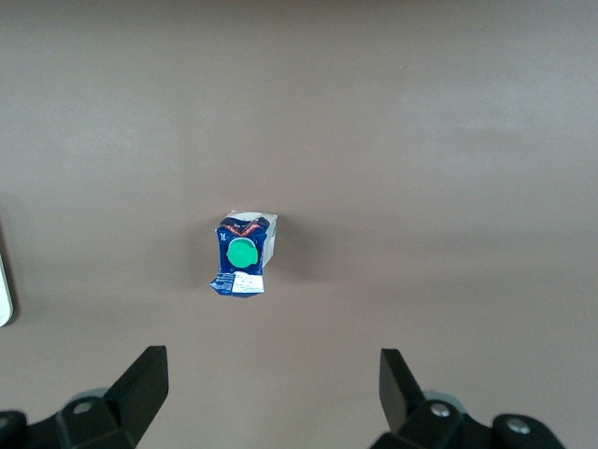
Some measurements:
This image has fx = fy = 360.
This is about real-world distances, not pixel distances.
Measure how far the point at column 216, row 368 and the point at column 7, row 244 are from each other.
40.0cm

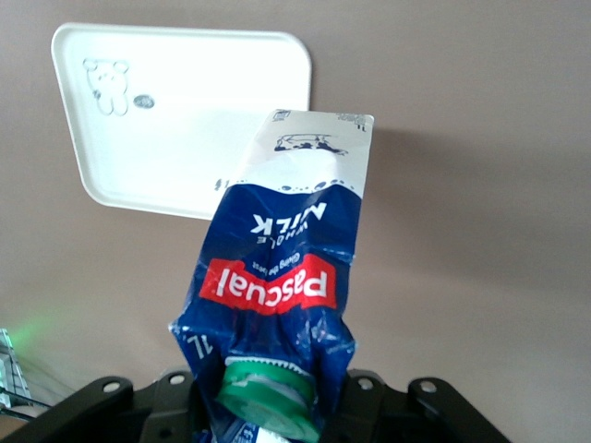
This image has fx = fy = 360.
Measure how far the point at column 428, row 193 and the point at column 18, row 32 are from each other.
51.6cm

